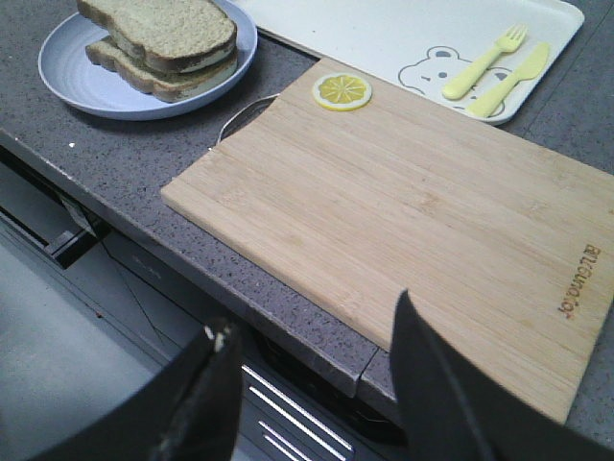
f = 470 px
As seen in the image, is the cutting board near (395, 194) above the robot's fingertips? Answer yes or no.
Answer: Yes.
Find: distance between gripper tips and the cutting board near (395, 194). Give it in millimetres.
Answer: Approximately 284 millimetres.
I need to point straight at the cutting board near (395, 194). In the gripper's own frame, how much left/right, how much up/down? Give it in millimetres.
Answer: Move 70 millimetres to the right and 45 millimetres down.
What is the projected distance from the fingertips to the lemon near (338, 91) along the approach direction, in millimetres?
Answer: I'd say 378 millimetres.
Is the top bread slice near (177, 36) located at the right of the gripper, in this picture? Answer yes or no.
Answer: no
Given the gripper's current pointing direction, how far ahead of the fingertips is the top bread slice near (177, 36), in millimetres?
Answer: About 394 millimetres, forward only.
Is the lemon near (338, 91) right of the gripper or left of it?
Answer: The lemon near (338, 91)? right.
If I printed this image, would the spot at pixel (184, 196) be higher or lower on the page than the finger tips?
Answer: The spot at pixel (184, 196) is higher in the image.
